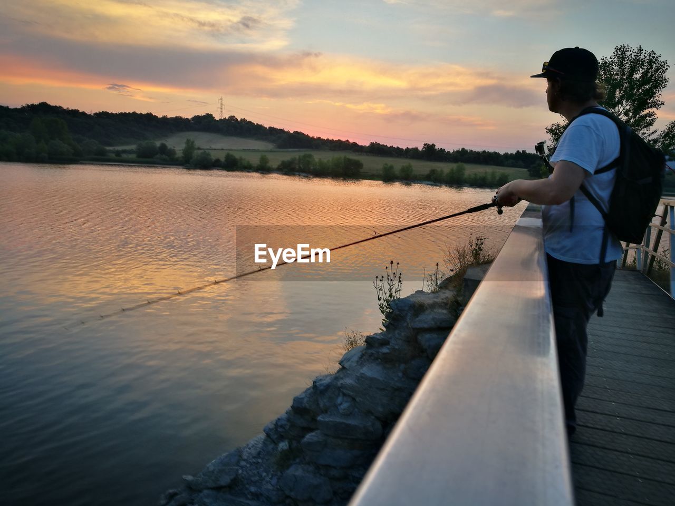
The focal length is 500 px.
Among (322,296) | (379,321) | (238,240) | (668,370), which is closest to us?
(668,370)

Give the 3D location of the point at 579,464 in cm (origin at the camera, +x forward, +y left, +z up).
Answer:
(273, -132, -115)

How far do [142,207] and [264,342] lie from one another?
3153 centimetres

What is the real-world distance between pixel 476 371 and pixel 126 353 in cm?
1651

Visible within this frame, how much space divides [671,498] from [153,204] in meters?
47.7

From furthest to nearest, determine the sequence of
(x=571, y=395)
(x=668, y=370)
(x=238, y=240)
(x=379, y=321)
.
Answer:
(x=238, y=240)
(x=379, y=321)
(x=668, y=370)
(x=571, y=395)

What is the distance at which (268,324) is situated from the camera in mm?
18594

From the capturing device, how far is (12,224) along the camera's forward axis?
33656 millimetres

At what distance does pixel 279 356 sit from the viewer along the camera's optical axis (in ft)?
51.4

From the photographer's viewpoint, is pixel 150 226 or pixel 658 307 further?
pixel 150 226

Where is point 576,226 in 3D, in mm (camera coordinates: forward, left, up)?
(2547, -1215, 133)

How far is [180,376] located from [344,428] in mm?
9681

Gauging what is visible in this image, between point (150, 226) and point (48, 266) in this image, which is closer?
point (48, 266)

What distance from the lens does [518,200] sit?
2.69 metres

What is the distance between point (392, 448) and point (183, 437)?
11425 mm

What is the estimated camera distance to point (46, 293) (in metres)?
20.9

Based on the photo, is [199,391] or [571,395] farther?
[199,391]

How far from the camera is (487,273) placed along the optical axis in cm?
200

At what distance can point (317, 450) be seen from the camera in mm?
5734

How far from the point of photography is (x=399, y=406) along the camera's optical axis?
526cm

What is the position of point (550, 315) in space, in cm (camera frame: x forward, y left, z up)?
(133, -57, -17)

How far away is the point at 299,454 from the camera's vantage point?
6.47 m

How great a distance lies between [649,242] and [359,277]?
16.9 meters
